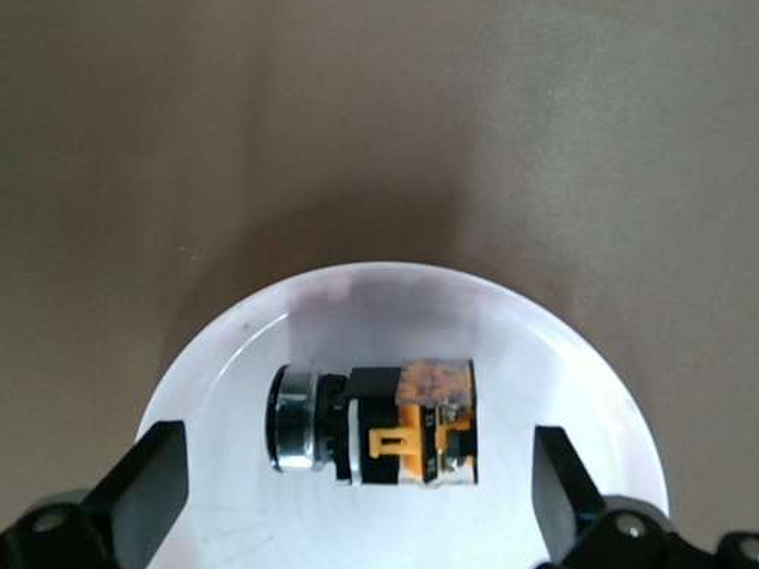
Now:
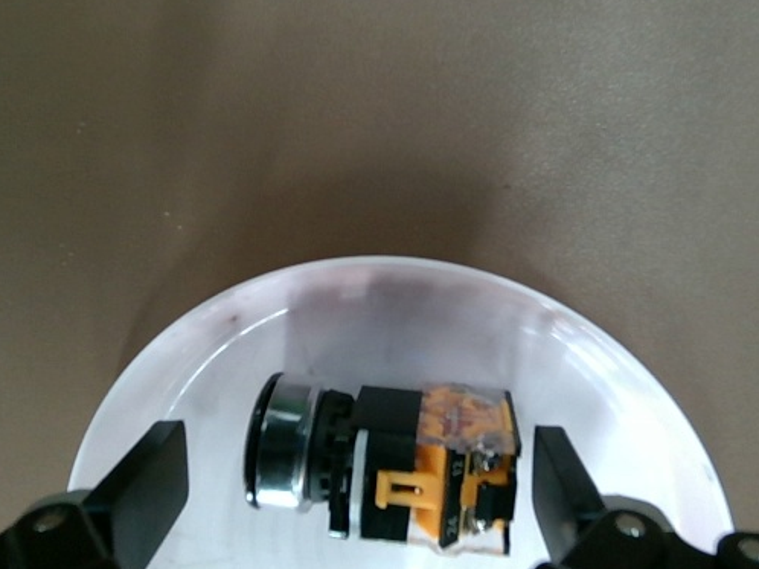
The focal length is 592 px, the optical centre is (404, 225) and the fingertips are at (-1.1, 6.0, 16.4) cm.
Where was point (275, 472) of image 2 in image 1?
[290, 440]
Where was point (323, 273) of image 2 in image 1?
[313, 282]
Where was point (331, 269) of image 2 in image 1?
[319, 277]
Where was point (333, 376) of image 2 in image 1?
[329, 362]
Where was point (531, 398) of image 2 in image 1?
[489, 364]
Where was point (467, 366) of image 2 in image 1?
[437, 344]
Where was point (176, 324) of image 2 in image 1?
[200, 335]
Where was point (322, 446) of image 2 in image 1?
[324, 416]
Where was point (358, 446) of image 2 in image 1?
[351, 412]
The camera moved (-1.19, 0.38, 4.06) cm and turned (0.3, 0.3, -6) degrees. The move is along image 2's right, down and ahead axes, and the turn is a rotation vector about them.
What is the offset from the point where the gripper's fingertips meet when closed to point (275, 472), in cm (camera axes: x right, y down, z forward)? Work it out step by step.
In image 1: (290, 440)
Lens distortion: small
With the camera's turn undone = (290, 440) rotated by (-0.3, -0.3, 6) degrees = (264, 430)
Disparity in y = 430 - 472 = -42 px
Pixels from centre = 430 - 225 = 205 px
Depth = (focal length * move down - pixels from centre * move ahead) / disparity = (592 * 0.38 - 205 * 4.06) / (-42) = (224.96 - 832.3) / (-42) = -607.34 / (-42) = 14.5 cm
Right of the camera = (x - centre x) * depth / focal length = (275 - 404) * 14.5 / 592 = -3.2 cm
Down from the camera = (y - centre y) * depth / focal length = (472 - 225) * 14.5 / 592 = 6.0 cm
From the fingertips = (right, down, depth) - fingertips = (-3.2, 6.0, 14.5) - (-1.1, 6.0, 16.4) = (-2.1, 0.0, -1.9) cm
Between the fingers? maybe
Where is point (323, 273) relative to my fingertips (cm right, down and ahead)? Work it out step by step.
In image 1: (313, 282)
Lens distortion: small
With the camera's turn undone = (313, 282) rotated by (-0.3, -0.3, 6) degrees = (304, 275)
Disparity in x = 304 - 323 = -19 px
Pixels from centre = 304 - 404 = -100 px
Depth = (focal length * move right - pixels from centre * move ahead) / disparity = (592 * (-1.19) - (-100) * 4.06) / (-19) = (-704.48 - (-406)) / (-19) = -298.48 / (-19) = 15.7 cm
Right of the camera = (x - centre x) * depth / focal length = (323 - 404) * 15.7 / 592 = -2.1 cm
Down from the camera = (y - centre y) * depth / focal length = (273 - 225) * 15.7 / 592 = 1.3 cm
From the fingertips = (right, down, depth) - fingertips = (-2.1, 1.3, 15.7) - (-1.1, 6.0, 16.4) = (-1.0, -4.7, -0.7) cm
Between the fingers? no
